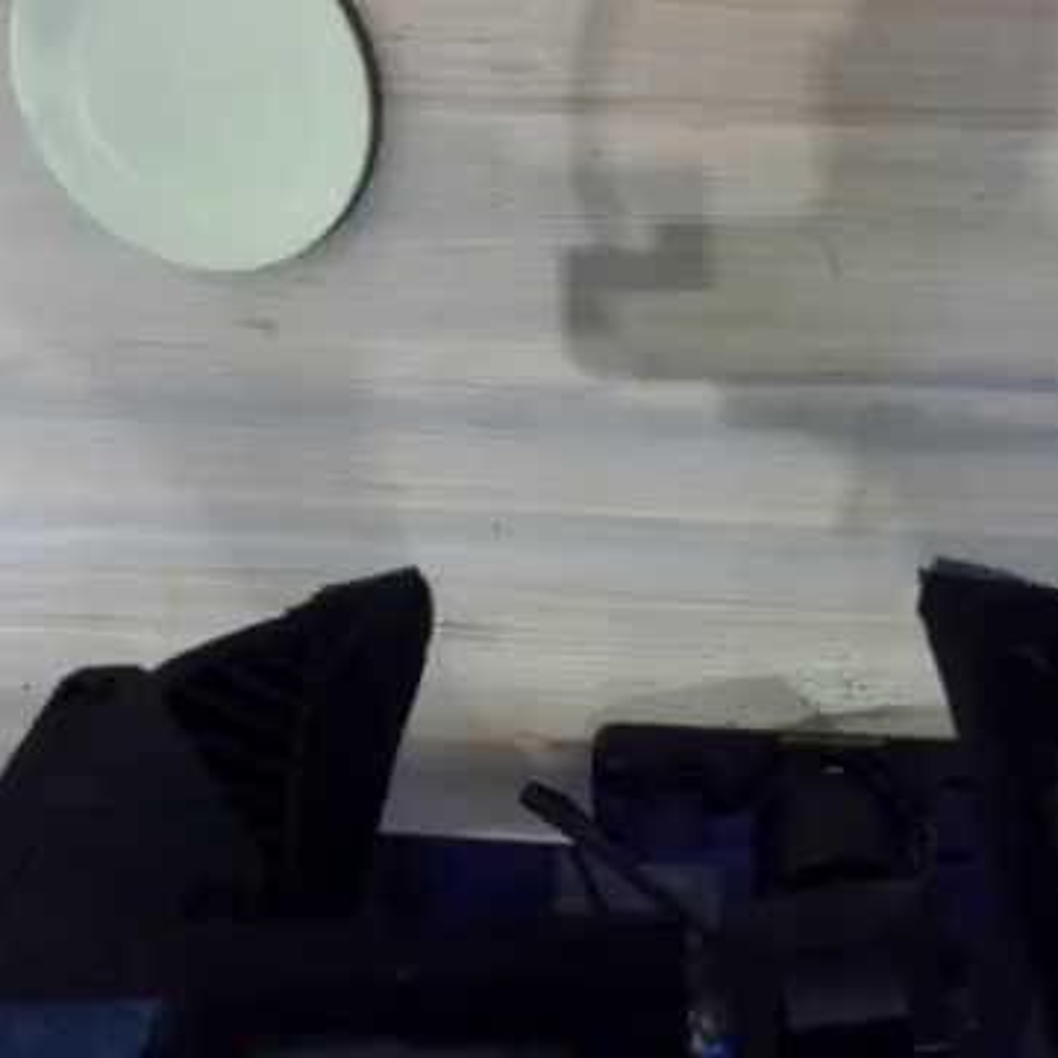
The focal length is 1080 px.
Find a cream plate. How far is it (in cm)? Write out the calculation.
Pixel: (195, 101)
Edges: (33, 135), (374, 135)
Apparent size = 374 - 33 = 341 px
Physical size ≈ 11.4 cm
Distance = focal length × physical size / apparent size = 1080 × 11.4 / 341 = 36.1 cm
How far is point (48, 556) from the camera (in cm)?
43.1
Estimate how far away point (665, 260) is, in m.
0.365
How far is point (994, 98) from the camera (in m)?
0.337
